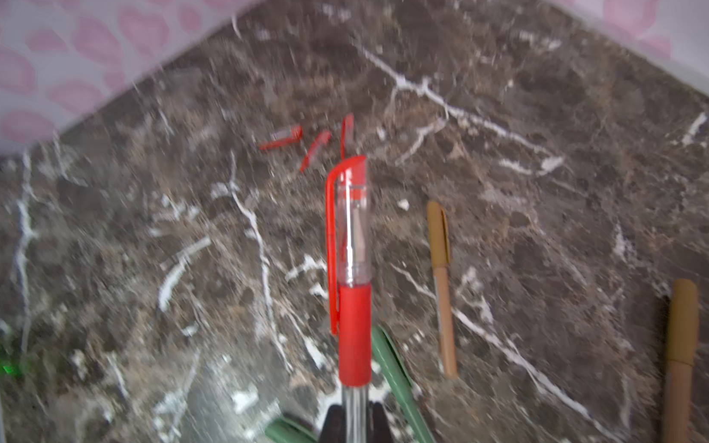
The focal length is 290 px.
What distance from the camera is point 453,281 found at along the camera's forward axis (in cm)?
25.0

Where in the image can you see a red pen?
(354,331)

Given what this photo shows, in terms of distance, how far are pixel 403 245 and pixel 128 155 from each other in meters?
0.35

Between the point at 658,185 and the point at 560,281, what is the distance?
12.5 centimetres

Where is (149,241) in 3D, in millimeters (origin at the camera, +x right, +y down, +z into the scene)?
(-221, 20, 307)

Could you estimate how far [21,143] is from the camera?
43.8cm

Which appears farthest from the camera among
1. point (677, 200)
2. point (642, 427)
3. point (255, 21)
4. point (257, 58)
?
point (255, 21)

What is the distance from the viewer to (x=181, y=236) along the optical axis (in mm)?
304

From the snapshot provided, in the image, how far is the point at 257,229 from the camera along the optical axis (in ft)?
0.96

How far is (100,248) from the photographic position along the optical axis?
31.2 centimetres

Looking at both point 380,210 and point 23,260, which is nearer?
point 380,210

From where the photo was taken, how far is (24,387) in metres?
0.27

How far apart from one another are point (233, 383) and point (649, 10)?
54.4 centimetres

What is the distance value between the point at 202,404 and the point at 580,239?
350mm

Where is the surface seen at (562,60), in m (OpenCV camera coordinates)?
(0.223, -0.162, 0.319)

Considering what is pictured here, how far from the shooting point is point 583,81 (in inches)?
12.07

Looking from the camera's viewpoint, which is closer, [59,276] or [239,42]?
[59,276]

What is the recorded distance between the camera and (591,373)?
0.699ft
